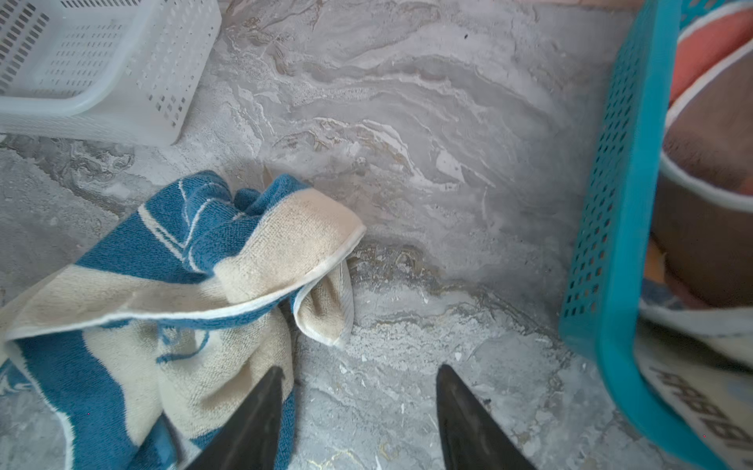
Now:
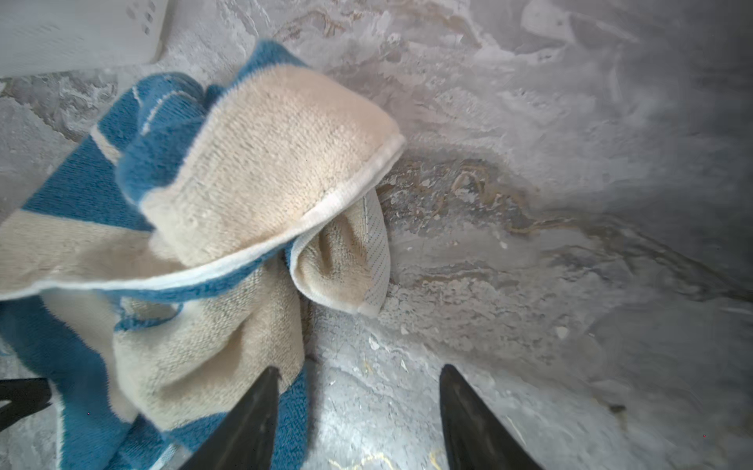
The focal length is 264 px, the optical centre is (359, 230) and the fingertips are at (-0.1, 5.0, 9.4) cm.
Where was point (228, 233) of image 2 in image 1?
[261, 283]
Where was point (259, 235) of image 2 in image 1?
[278, 285]
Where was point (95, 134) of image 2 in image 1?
[141, 210]
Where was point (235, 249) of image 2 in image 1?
[264, 293]
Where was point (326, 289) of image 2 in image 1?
[317, 326]
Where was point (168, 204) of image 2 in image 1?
[235, 266]
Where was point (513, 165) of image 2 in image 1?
[431, 251]
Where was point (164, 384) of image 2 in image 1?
[203, 398]
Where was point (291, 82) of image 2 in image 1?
[303, 201]
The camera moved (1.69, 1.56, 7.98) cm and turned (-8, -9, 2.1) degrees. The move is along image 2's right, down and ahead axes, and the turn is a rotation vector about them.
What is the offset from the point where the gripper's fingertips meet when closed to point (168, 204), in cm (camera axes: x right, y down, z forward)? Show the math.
Same point in image 1: (235, 266)
Lens distortion: small
Corrected for the turn = (235, 266) rotated by (8, 9, -2.1) degrees = (284, 231)
Shift in x = 284 - 168 = 116 px
Pixels from centre = 284 - 359 = -75 px
Depth = (focal length * move right - pixels from centre * move ahead) / shift = (264 * 1.69 - (-75) * 7.98) / 116 = (446.16 - (-598.5)) / 116 = 1044.66 / 116 = 9.0 cm
Right of the camera = (x - centre x) * depth / focal length = (168 - 359) * 9.0 / 264 = -6.5 cm
Down from the camera = (y - centre y) * depth / focal length = (204 - 230) * 9.0 / 264 = -0.9 cm
From the fingertips = (right, down, depth) - fingertips = (-6.5, -0.9, 9.0) - (-0.1, 5.0, 9.4) = (-6.4, -5.9, -0.4) cm
If I closed now, would that point be between the fingertips? no
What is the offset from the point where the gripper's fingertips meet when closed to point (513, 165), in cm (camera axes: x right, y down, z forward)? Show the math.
Same point in image 1: (431, 251)
Lens distortion: small, but non-square pixels can throw off triangulation
Depth by eye: about 14.4 cm
Right of the camera: about 8.5 cm
Down from the camera: about -3.3 cm
From the fingertips = (right, down, depth) - fingertips = (8.5, -3.3, 14.4) - (-0.1, 5.0, 9.4) = (8.6, -8.3, 5.0) cm
If I closed now, would that point be between the fingertips? no
